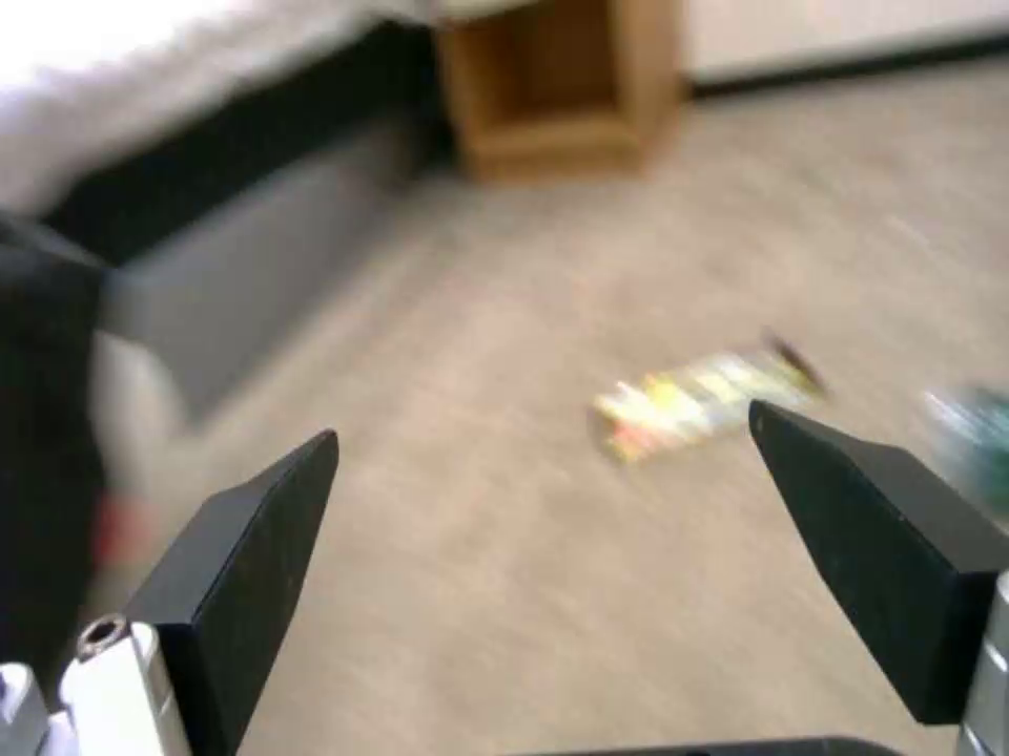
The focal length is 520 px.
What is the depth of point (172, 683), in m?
0.077
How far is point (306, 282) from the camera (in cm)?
93.9
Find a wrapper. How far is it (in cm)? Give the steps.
Location: (703, 399)
Opposite edges: (601, 431), (809, 364)
Span in pixels = sqrt((809 - 601)^2 + (431 - 364)^2) = 219 px
True span ≈ 21.2 cm
Depth = focal length * true span / span in pixels = 520 * 21.2 / 219 = 50.3 cm
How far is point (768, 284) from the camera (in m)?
0.626
